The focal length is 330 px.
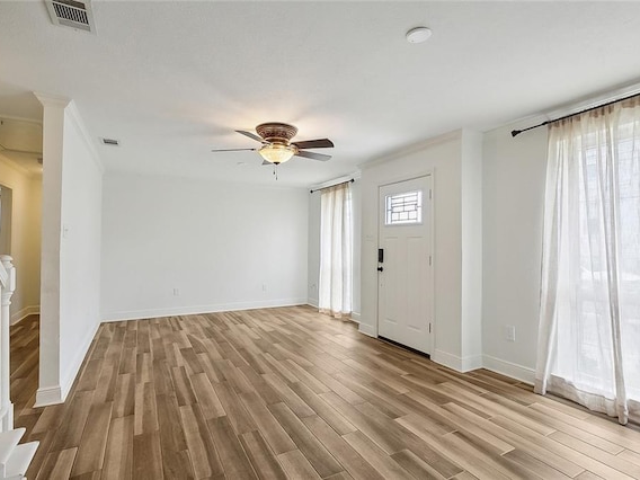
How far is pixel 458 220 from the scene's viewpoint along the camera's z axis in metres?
3.52

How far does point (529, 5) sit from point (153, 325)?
5641mm

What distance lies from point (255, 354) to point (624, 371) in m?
3.32

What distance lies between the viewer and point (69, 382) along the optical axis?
2923 millimetres

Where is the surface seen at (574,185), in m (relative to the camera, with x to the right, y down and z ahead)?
(2.12, -0.46, 2.82)

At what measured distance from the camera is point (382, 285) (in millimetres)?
4599

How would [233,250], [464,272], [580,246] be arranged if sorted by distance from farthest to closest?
[233,250] → [464,272] → [580,246]

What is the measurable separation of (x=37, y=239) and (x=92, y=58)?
208 inches

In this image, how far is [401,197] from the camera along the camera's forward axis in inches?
170

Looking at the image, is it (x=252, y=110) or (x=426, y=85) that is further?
(x=252, y=110)

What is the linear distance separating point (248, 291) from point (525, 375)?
4755 millimetres

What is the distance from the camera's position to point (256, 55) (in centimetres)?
207

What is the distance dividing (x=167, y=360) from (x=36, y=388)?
110 cm

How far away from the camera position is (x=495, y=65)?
2.20 metres

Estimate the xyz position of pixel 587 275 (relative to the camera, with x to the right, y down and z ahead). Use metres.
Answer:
(2.18, 0.29, 2.75)

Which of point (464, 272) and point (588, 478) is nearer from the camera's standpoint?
point (588, 478)

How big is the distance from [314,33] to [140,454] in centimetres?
267

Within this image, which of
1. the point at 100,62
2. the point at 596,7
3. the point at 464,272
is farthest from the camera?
the point at 464,272

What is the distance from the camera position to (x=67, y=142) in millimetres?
2829

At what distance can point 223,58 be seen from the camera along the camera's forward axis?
2100 millimetres

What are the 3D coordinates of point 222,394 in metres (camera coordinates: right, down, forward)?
(-0.83, 1.32, 2.83)

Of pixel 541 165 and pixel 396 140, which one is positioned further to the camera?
pixel 396 140

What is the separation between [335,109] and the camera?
293cm
